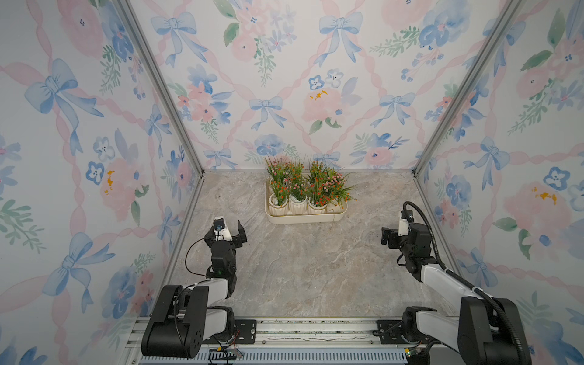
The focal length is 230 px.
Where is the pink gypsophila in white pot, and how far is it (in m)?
(278, 170), 1.001 m
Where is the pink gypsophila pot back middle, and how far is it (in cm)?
(298, 198), 103.1 cm
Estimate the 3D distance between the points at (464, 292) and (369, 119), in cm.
78.2
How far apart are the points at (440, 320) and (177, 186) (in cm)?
109.7
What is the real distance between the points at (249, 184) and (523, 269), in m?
1.085
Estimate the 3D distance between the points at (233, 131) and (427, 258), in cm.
93.9
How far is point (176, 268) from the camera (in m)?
0.900
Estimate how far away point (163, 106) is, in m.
0.938
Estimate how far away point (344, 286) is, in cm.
85.8
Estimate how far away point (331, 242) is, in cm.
97.4
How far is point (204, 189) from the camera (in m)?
1.160
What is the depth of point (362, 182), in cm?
119.4
